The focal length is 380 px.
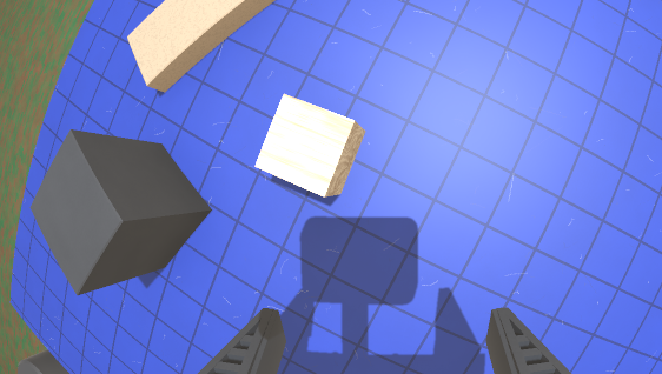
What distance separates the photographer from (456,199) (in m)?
0.209

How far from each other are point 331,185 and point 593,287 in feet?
0.571

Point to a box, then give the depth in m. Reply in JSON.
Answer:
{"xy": [114, 208], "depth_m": 0.161}

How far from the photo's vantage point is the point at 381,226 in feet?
0.718

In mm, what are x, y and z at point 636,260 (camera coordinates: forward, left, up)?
(182, -193, -52)

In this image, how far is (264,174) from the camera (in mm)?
235

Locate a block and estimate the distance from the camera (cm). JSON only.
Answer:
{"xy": [310, 146], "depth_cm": 18.6}

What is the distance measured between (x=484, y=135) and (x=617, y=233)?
10.9cm

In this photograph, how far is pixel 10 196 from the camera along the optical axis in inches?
47.50

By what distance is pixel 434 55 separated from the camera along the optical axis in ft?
0.688

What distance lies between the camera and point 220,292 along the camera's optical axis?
9.61 inches

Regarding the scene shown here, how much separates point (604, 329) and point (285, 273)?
212 mm

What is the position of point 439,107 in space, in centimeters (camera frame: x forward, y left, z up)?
(21.0, -6.3, 4.6)

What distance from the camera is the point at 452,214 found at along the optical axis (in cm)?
20.9

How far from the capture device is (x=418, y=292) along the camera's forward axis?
8.45 inches
